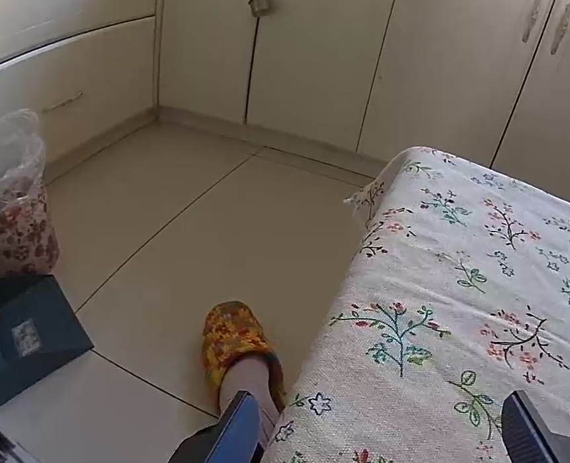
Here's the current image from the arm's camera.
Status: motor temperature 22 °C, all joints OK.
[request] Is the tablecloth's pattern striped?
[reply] No, it's floral.
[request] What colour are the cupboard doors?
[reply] Cream or off-white.
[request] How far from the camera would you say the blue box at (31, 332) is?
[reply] 25.8 inches.
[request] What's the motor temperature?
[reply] The motor temperature is 22 °C.
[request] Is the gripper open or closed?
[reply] It's open.
